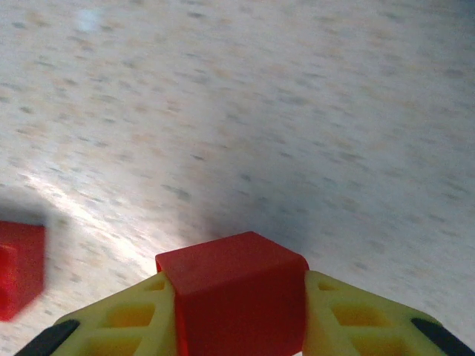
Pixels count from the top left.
[request] What is the forward (approach-axis) distance from the jaw tips to the red lego at pixel column 22, row 241? Tell me briefly.
[reply] About 1.8 cm.
[request] how far is the red lego at pixel column 22, row 241 off the gripper centerline, left or right? Tell me briefly.
[reply] About 8.2 cm to the left, I think.
